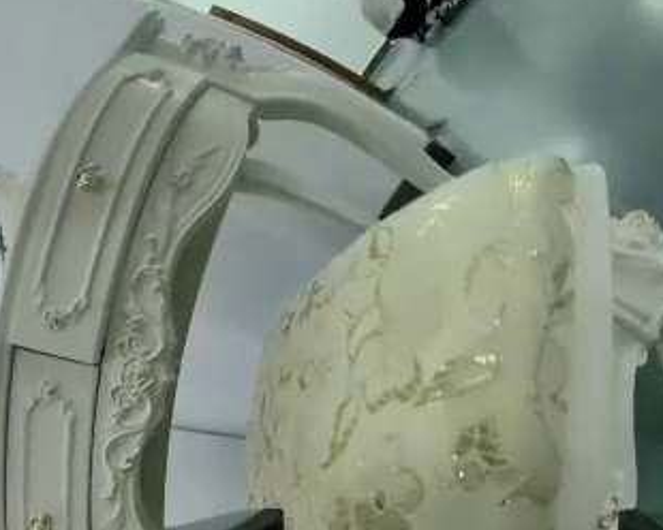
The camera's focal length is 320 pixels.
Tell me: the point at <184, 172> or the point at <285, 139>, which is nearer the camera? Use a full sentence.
Measured from the camera, the closer of the point at <184, 172> and the point at <285, 139> is the point at <184, 172>.
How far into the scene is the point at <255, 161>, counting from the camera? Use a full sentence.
As far as I can tell, the point at <255, 161> is 0.823 metres from the camera.
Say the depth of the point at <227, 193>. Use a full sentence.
The z-distance from the camera to the point at <227, 193> is 0.469 metres.
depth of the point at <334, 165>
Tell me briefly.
The depth of the point at <334, 165> is 1.013 metres.
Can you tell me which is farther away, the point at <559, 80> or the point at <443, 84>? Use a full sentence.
Of the two, the point at <559, 80> and the point at <443, 84>, the farther is the point at <443, 84>.
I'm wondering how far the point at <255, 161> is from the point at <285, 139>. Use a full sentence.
Taking depth into account, the point at <285, 139> and the point at <255, 161> are 0.190 metres apart.
